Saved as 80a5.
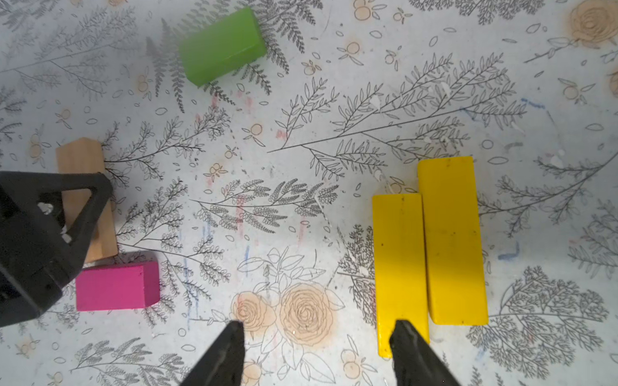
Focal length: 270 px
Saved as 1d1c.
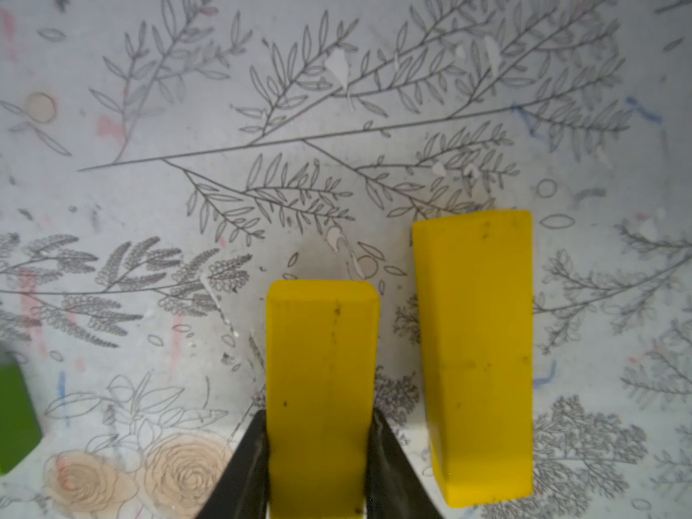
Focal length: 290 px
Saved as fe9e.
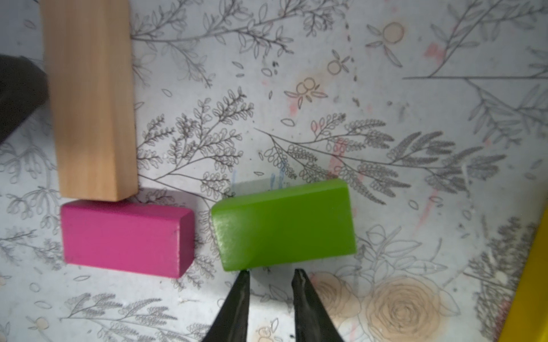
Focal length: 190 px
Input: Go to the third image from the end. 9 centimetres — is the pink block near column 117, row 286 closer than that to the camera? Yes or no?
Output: no
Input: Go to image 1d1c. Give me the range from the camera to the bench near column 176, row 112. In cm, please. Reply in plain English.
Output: 8.2 centimetres from the camera.
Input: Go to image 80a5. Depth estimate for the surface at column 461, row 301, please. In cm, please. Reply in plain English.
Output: About 15.7 centimetres from the camera.
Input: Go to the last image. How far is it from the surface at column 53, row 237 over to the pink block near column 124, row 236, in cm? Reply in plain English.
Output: Just about 6.3 centimetres.
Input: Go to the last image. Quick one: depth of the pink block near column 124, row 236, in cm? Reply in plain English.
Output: The depth is 9.0 centimetres.
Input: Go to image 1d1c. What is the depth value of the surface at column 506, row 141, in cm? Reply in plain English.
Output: Maybe 9.7 centimetres.
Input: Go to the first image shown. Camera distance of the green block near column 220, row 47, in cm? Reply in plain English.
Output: Roughly 19.7 centimetres from the viewpoint.
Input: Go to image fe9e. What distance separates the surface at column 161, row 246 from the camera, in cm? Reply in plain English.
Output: It's 8.9 centimetres away.
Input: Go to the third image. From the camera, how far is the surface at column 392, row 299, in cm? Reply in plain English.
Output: It's roughly 10.0 centimetres from the lens.
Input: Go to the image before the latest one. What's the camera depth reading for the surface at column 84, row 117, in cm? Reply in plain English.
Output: It's about 7.9 centimetres away.
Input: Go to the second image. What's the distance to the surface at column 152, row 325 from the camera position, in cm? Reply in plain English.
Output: About 9.3 centimetres from the camera.
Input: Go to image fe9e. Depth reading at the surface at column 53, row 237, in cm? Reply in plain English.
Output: The camera is 11.2 centimetres from the surface at column 53, row 237.
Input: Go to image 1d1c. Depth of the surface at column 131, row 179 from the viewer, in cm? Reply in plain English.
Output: 8.4 centimetres, roughly.
